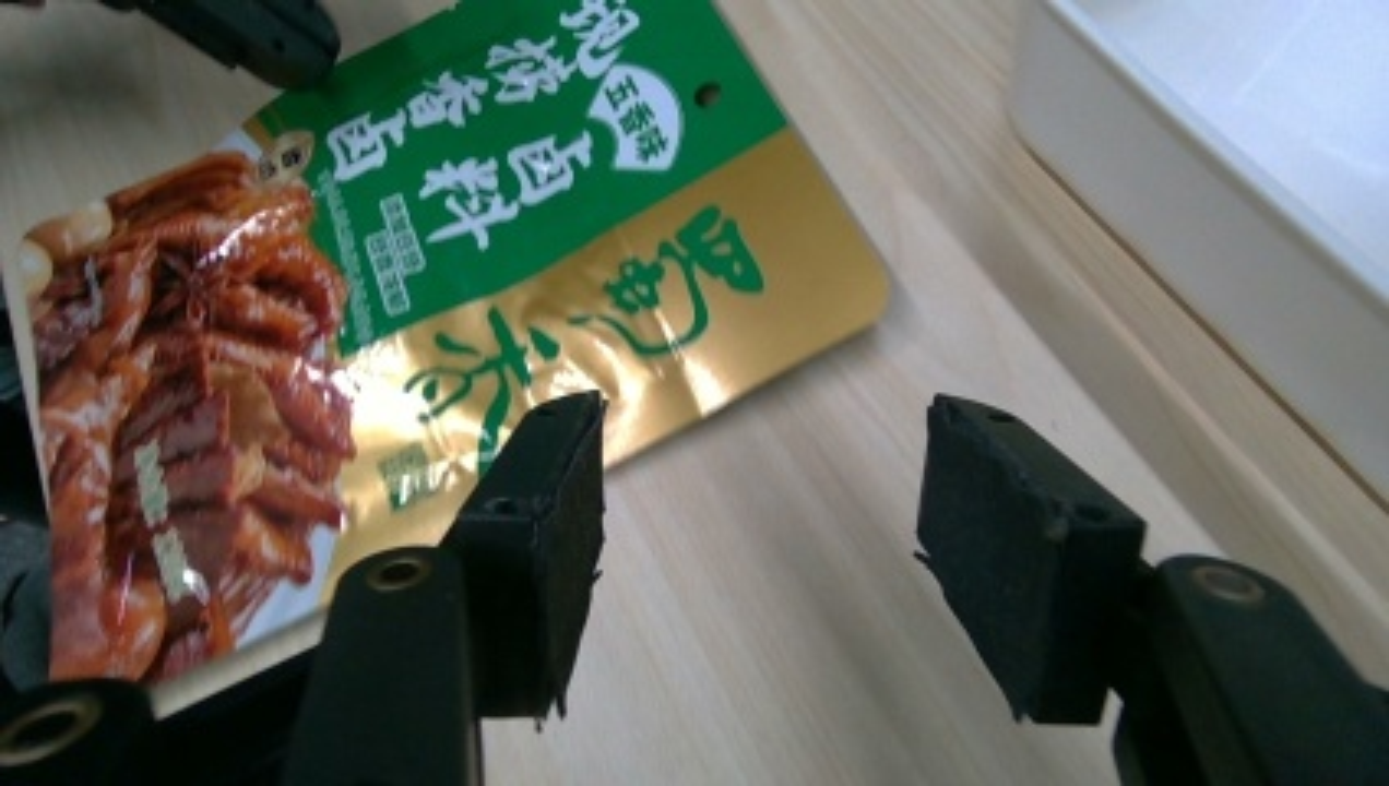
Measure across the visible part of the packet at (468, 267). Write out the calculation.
Physical span: about 22.6 cm
Endpoints: (48, 478), (781, 112)
Apparent span = sqrt((781 - 48)^2 + (478 - 112)^2) = 819 px
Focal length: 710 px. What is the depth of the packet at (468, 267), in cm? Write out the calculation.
Distance = focal length * physical span / apparent span = 710 * 22.6 / 819 = 19.6 cm
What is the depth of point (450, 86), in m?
0.21
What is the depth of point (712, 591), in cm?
16.2
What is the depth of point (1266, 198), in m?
0.12
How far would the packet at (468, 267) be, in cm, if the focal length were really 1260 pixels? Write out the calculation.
Distance = focal length * physical span / apparent span = 1260 * 22.6 / 819 = 34.8 cm
